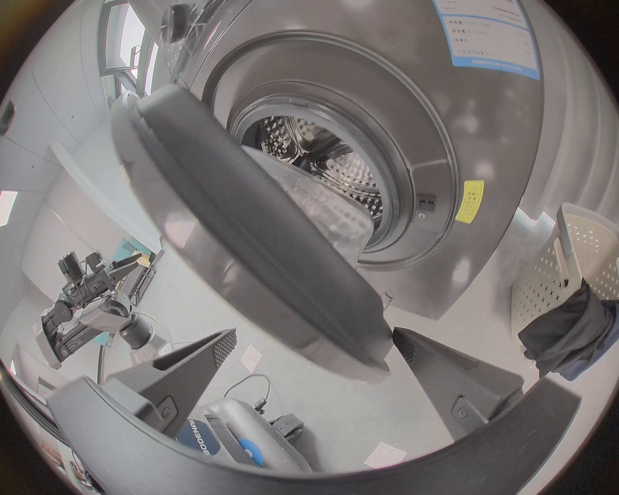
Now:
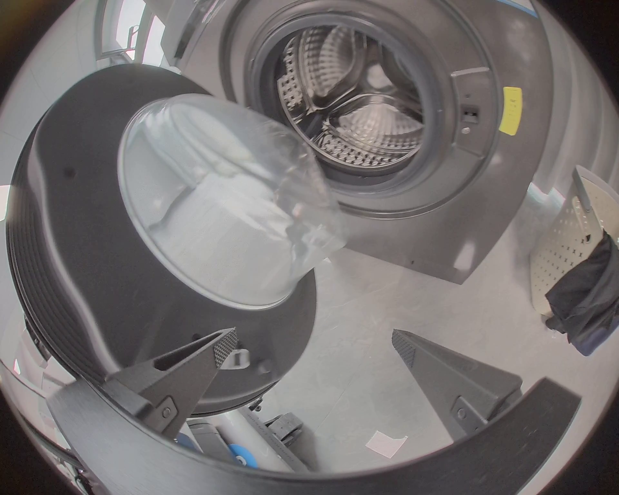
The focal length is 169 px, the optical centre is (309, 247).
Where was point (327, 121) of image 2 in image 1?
[315, 163]
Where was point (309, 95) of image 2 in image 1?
[298, 139]
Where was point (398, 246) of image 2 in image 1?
[377, 286]
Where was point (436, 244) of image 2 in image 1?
[408, 290]
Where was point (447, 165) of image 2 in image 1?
[406, 237]
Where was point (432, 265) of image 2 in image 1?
[409, 303]
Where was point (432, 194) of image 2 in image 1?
[397, 256]
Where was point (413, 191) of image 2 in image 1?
[381, 252]
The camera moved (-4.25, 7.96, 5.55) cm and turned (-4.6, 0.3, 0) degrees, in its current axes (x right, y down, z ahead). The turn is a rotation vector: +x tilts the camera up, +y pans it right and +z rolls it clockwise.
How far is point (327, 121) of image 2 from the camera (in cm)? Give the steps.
Same point in image 1: (315, 163)
Lens distortion: too large to triangulate
Estimated depth ≈ 49.0 cm
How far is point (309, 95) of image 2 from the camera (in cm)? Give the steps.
Same point in image 1: (298, 139)
Lens distortion: too large to triangulate
Estimated depth ≈ 43.6 cm
